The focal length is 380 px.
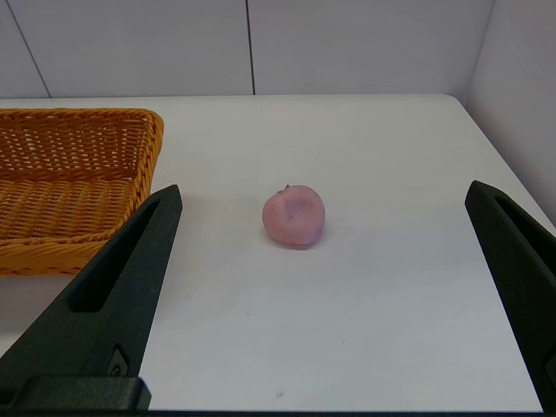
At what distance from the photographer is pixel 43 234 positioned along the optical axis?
0.39 m

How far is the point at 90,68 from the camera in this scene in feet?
2.26

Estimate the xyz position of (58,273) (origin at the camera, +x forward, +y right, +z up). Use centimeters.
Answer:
(32.2, -18.7, -5.5)

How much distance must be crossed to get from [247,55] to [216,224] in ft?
1.24

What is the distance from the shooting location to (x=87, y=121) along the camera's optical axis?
0.42 metres

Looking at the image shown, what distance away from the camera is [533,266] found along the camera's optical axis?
3.35 inches

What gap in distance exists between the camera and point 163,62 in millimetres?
673

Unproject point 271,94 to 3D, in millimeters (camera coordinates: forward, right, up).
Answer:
(700, -11, 213)

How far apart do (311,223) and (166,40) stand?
47.9 cm

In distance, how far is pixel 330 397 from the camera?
0.836 ft

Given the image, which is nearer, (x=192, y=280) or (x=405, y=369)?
(x=405, y=369)

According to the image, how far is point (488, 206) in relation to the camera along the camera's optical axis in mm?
108

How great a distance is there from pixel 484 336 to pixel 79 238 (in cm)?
32.8

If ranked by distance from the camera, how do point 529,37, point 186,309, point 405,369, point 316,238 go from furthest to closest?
point 529,37 → point 316,238 → point 186,309 → point 405,369

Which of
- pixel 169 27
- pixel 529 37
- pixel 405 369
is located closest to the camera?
pixel 405 369

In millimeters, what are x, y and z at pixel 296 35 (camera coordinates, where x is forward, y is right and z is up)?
(628, 31, 291)

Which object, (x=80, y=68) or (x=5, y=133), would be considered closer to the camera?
(x=5, y=133)

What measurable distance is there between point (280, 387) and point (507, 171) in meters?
0.39

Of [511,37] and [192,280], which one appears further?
[511,37]

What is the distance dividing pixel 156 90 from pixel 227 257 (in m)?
0.47

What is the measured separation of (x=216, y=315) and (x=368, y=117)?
42.9 centimetres

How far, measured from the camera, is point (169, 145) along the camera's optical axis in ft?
1.84

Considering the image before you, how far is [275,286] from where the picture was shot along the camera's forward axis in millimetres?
336
